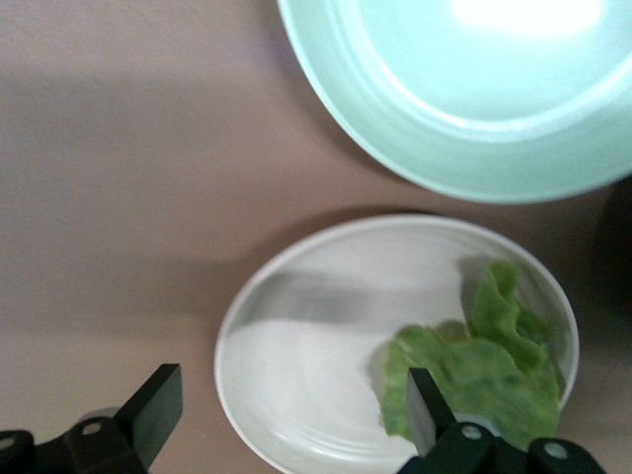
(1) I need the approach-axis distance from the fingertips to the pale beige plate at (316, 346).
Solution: 61 mm
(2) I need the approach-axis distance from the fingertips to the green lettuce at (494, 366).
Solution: 39 mm
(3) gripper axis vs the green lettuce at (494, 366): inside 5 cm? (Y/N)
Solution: N
